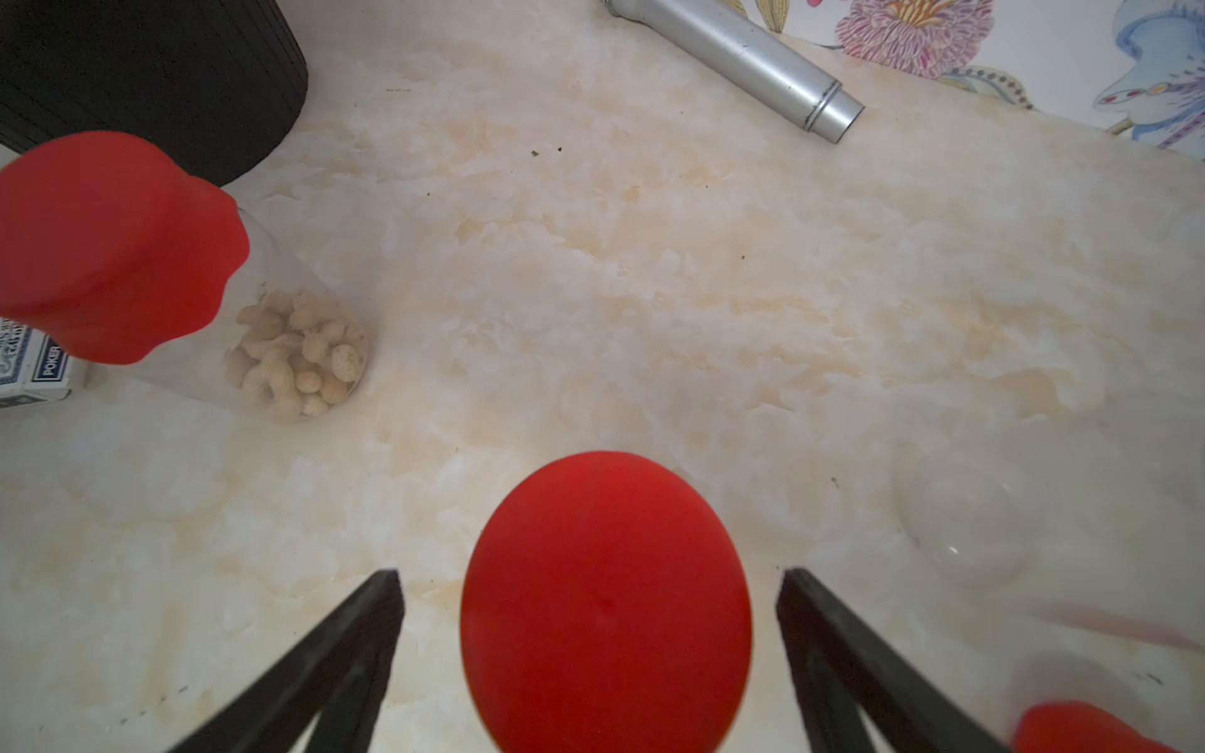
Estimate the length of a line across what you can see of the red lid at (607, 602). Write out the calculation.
Physical size ≈ 5.8 cm
Opposite edges: (462, 602), (749, 602)
Size in the image = 749 − 462 = 287 px
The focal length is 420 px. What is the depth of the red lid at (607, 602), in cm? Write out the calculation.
Depth = focal length × physical size / size in the image = 420 × 5.8 / 287 = 8.5 cm
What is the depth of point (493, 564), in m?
0.09
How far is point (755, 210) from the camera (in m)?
0.28
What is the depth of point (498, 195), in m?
0.29
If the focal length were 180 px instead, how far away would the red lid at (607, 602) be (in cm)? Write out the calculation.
Depth = focal length × physical size / size in the image = 180 × 5.8 / 287 = 3.6 cm
